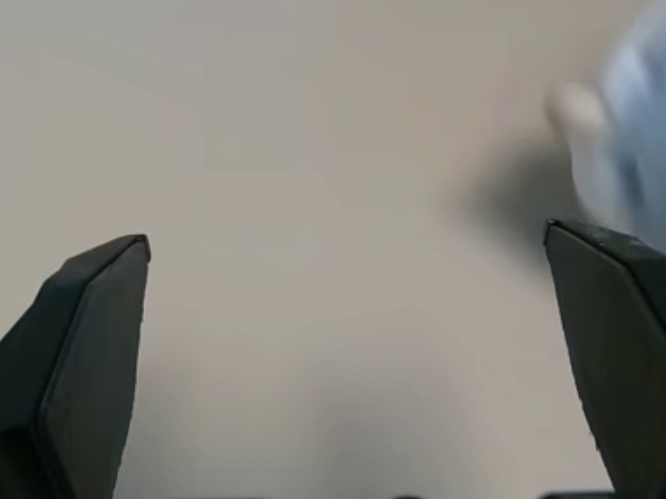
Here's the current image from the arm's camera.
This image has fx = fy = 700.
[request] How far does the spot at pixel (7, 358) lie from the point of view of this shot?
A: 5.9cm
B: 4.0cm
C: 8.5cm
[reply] C
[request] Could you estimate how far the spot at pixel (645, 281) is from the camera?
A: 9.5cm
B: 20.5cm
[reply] A
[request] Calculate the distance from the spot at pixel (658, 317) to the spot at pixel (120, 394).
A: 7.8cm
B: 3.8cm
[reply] A
